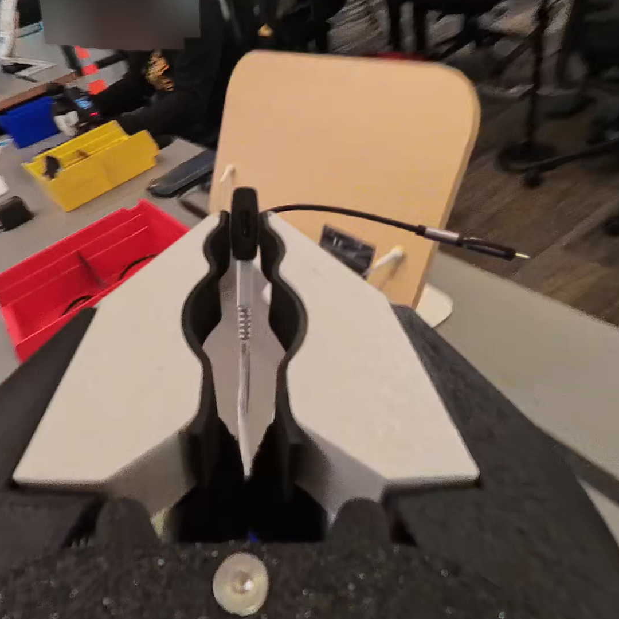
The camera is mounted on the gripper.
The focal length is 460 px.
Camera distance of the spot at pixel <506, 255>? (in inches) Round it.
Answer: 17
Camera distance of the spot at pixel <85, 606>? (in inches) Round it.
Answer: 2
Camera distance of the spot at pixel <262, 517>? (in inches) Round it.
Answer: 17
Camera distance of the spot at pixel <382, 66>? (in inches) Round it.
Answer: 15
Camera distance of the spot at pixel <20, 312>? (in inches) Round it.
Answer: 28
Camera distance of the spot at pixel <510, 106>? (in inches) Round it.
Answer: 97
